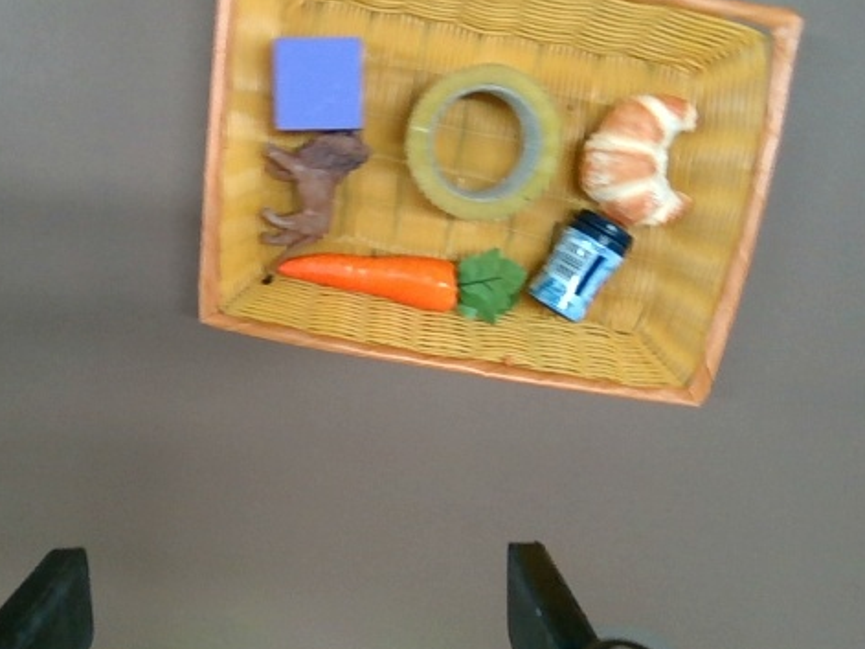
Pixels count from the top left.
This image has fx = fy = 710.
Query: With x increasing rightward, is the step dx from the croissant to the image centre positive?
Result: No.
Query: Viewed in portrait after a clockwise quarter-turn, does the croissant lie toward the top or bottom?
Result: Bottom.
Query: Of the gripper's left or right sides in the wrist camera view, which one has the tape?
Result: Right.
